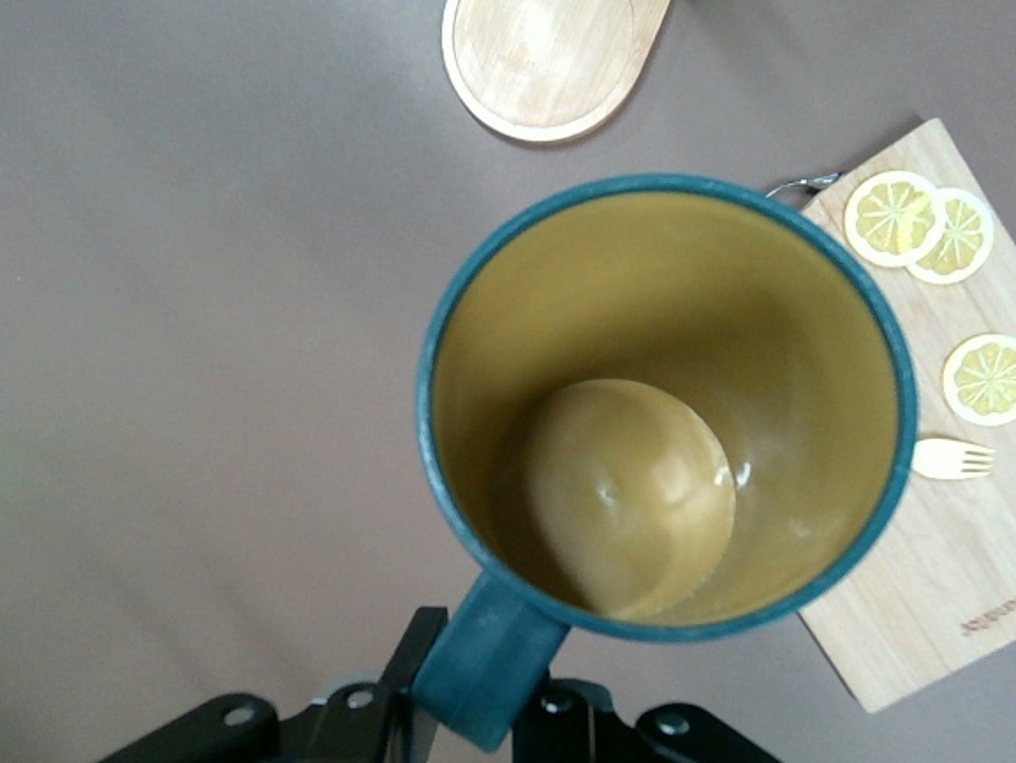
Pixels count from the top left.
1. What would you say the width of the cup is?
3.1 in
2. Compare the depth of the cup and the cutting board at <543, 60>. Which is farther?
The cutting board, by depth.
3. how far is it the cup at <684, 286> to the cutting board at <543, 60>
Close to 14.7 in.
